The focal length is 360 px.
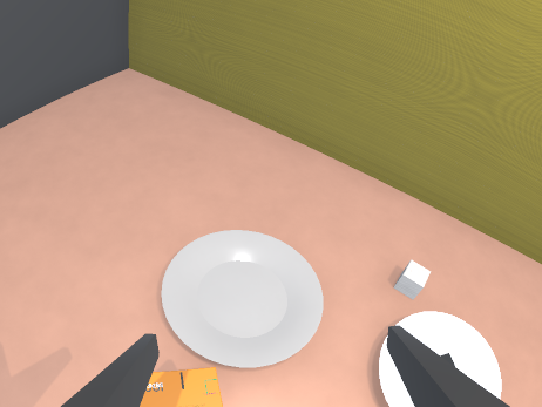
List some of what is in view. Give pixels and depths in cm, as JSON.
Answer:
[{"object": "block", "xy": [412, 279], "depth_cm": 44.8}, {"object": "plate", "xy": [242, 298], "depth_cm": 42.6}]

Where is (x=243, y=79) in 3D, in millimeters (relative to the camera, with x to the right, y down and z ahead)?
(-55, -243, 678)

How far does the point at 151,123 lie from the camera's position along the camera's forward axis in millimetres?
664

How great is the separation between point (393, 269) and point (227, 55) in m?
0.497

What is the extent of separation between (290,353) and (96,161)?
43.6 centimetres

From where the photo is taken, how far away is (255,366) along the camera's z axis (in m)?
0.353

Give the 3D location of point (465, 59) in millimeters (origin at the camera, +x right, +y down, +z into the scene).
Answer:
(289, -210, 452)

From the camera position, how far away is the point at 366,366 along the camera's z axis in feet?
1.267

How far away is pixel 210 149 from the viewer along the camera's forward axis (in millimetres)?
634

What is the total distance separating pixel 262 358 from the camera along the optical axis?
363mm

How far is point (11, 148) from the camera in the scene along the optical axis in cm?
54.3

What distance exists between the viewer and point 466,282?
0.500 meters

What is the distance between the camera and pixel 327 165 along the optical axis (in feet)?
2.152
